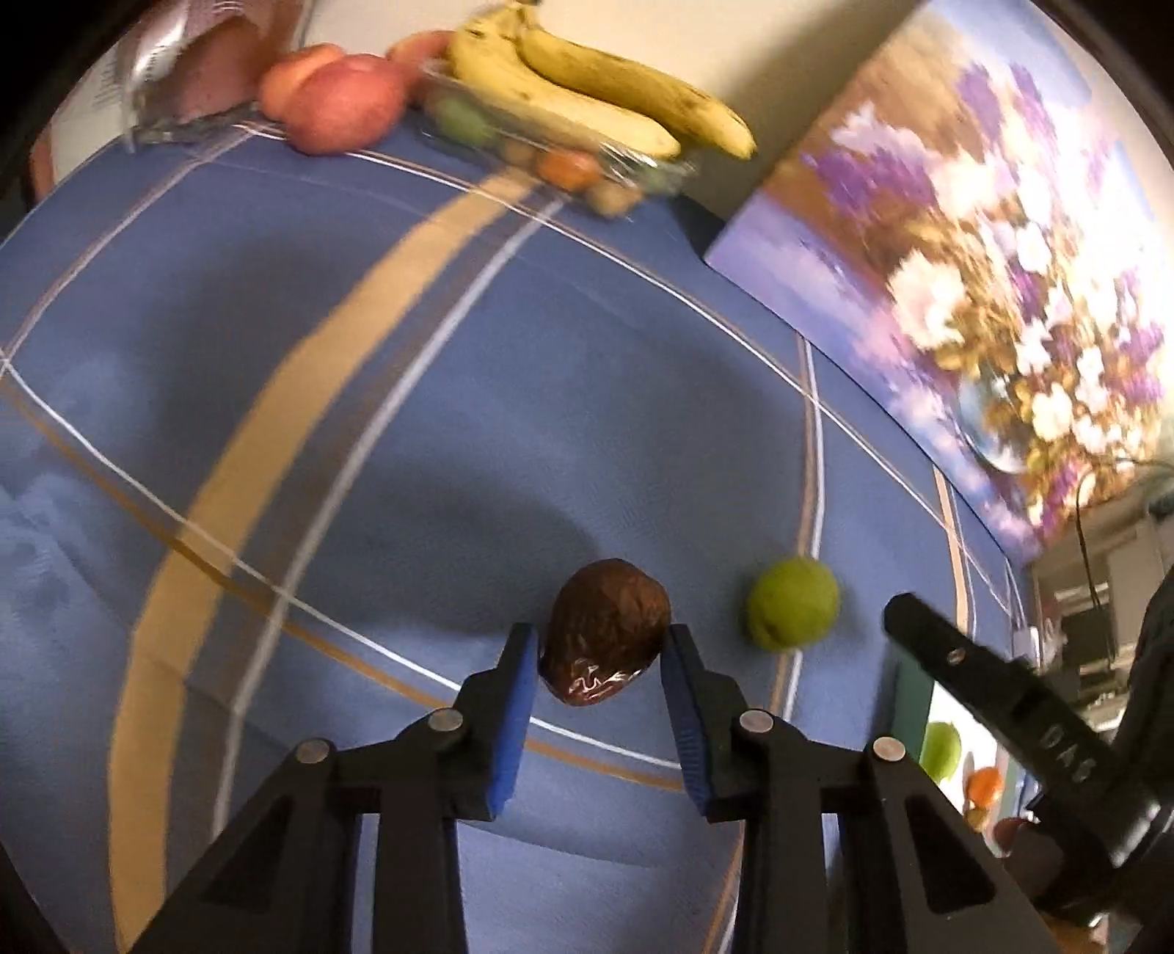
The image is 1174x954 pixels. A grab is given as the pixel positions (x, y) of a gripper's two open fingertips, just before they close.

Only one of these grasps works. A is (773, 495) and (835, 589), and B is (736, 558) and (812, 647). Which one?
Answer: B

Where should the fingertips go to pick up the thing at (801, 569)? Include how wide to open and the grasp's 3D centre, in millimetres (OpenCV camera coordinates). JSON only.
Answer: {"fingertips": [[762, 541], [788, 674]], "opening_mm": 59, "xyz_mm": [78, 39, 177]}

